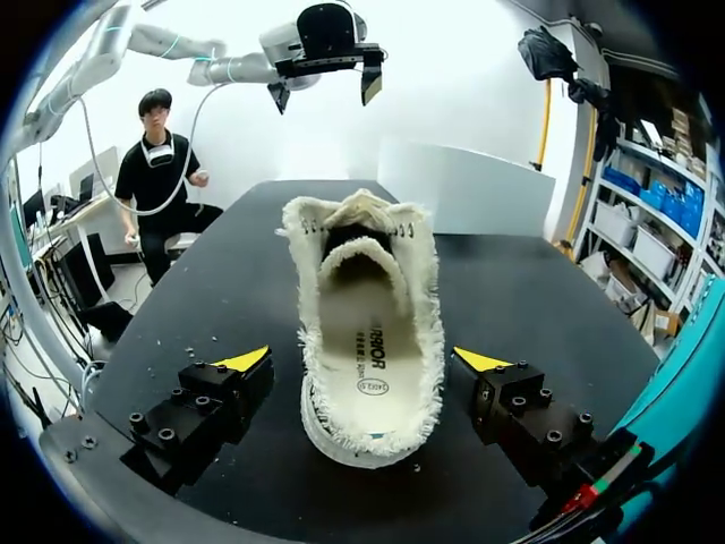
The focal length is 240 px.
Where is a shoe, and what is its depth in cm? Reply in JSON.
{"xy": [364, 249], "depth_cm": 13.6}
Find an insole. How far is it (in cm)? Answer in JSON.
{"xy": [370, 351], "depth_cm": 13.8}
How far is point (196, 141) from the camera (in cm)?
115.2
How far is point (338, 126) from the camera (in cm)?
131.9
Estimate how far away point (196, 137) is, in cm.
114.0
